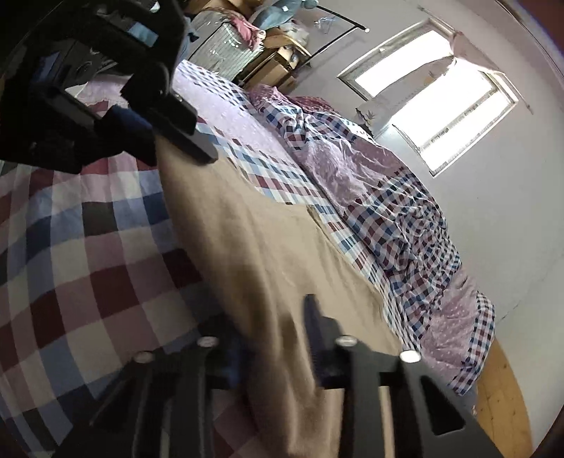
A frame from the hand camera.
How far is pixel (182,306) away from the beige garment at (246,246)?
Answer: About 5.4 centimetres.
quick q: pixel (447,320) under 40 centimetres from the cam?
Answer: No.
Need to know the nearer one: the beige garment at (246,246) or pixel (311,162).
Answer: The beige garment at (246,246), by the look of it.
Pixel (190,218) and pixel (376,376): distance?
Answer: 10.0 centimetres
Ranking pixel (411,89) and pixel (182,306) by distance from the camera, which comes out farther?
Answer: Pixel (411,89), it's more distant.
